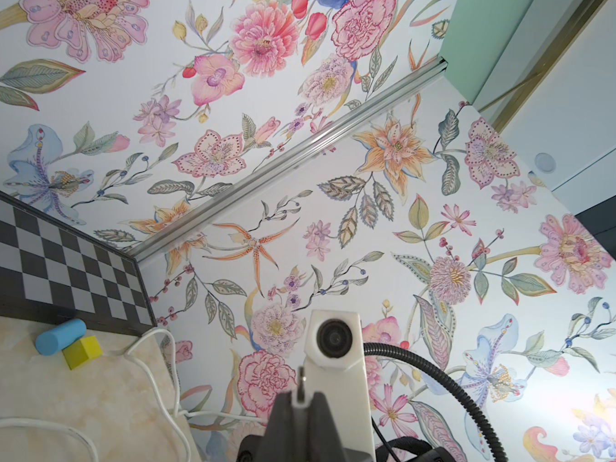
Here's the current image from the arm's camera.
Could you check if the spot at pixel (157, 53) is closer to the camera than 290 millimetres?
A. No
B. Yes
A.
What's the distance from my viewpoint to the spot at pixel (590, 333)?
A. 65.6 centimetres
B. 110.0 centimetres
A.
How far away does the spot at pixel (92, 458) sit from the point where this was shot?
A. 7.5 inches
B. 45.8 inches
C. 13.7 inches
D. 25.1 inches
C.
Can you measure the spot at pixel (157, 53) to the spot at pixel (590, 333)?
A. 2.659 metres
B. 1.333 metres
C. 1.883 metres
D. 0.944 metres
D.
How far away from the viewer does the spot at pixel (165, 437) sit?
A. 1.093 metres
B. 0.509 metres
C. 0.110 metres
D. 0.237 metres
B.
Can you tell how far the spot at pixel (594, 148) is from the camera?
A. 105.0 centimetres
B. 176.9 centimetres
B.
